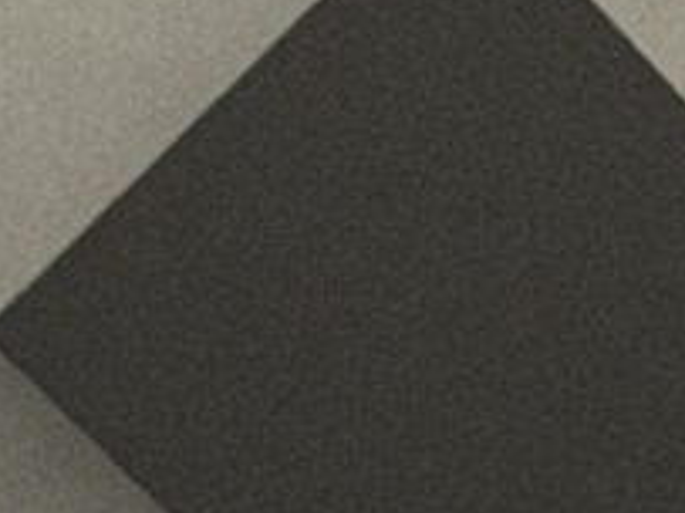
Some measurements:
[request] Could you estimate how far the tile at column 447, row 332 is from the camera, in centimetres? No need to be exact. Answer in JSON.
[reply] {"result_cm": 13}
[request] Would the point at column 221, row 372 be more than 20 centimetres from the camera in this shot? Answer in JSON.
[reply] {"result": false}
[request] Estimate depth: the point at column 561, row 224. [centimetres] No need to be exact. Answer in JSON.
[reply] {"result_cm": 13}
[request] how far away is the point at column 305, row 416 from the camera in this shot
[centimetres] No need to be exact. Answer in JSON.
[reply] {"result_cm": 13}
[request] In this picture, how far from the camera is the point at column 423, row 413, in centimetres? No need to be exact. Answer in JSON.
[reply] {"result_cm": 13}
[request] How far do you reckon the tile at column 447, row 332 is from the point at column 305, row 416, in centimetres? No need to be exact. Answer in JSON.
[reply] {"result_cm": 1}
